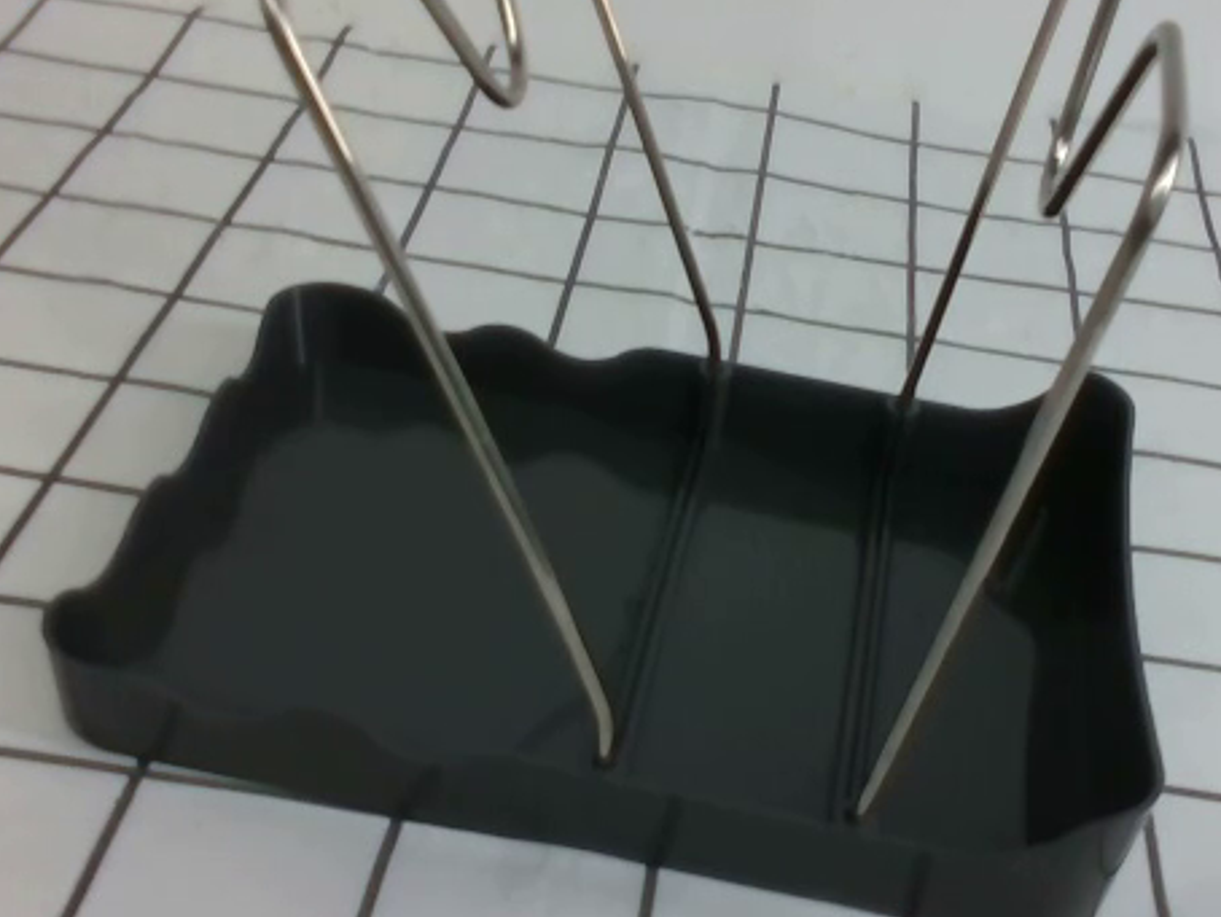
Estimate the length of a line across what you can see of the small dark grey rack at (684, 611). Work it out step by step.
True span ≈ 23.1 cm
Edges: (210, 406), (1130, 440)
Span in the image = √((1130 - 210)² + (440 - 406)²) = 921 px
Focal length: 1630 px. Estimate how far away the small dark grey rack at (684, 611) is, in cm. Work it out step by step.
Distance from the camera = focal length × true span / span in the image = 1630 × 23.1 / 921 = 40.9 cm
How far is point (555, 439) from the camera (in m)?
0.425
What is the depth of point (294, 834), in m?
0.323
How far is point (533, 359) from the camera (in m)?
0.429
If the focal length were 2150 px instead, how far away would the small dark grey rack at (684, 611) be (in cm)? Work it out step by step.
Distance from the camera = focal length × true span / span in the image = 2150 × 23.1 / 921 = 53.9 cm
